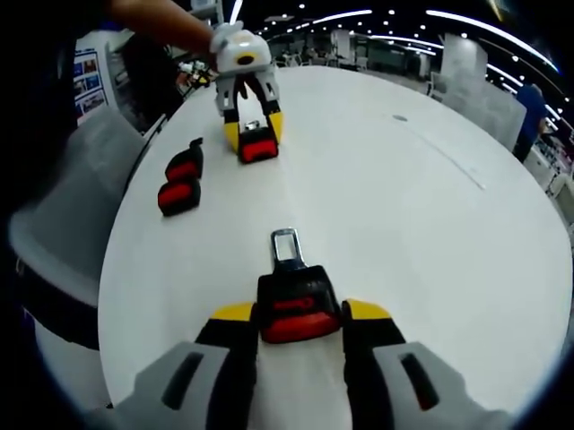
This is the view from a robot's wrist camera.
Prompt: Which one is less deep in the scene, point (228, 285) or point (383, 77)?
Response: Point (228, 285).

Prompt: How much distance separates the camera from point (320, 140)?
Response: Approx. 27cm.

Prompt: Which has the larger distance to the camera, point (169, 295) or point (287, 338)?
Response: Point (169, 295).

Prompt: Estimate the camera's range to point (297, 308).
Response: Approx. 10cm.

